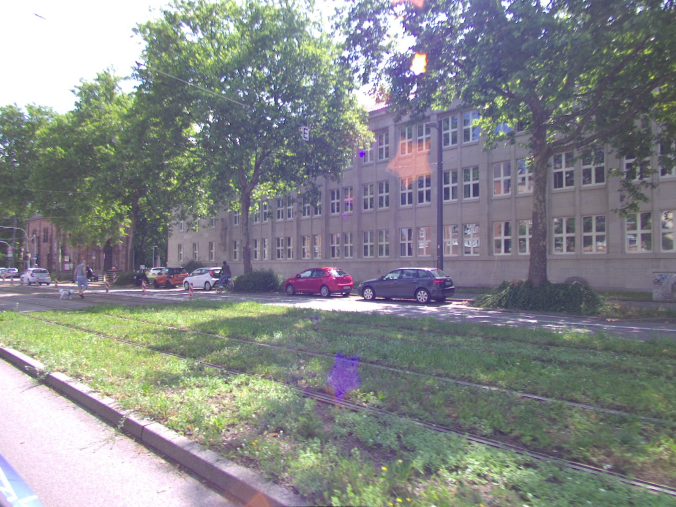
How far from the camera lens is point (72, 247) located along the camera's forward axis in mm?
55430

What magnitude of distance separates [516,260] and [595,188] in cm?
530

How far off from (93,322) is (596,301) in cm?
1471

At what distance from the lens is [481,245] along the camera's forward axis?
26.0m

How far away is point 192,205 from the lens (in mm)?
29715

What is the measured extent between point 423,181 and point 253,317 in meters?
20.5

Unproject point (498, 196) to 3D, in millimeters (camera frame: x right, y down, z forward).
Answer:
(9681, -3352, 25641)

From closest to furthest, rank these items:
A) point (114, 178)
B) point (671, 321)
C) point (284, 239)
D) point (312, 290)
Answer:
point (671, 321)
point (312, 290)
point (114, 178)
point (284, 239)

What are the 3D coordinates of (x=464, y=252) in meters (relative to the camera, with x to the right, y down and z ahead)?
(8.02, -0.04, 26.92)

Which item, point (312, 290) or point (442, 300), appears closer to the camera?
point (442, 300)

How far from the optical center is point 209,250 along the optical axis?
44.9 m

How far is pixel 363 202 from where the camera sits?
106ft

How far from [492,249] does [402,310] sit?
13154 mm

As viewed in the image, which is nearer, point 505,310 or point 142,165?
point 505,310

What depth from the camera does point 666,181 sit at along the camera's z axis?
67.0 ft

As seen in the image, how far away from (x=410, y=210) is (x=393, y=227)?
5.51 feet

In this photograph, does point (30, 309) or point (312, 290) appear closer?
point (30, 309)

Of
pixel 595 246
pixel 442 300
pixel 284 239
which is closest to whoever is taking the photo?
pixel 442 300

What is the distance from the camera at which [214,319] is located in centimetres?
1021

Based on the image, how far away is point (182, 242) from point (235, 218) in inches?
370

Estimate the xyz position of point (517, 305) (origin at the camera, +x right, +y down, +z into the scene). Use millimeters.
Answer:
(6178, 1742, 14630)

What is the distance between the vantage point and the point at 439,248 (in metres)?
22.3

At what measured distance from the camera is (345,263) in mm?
32518
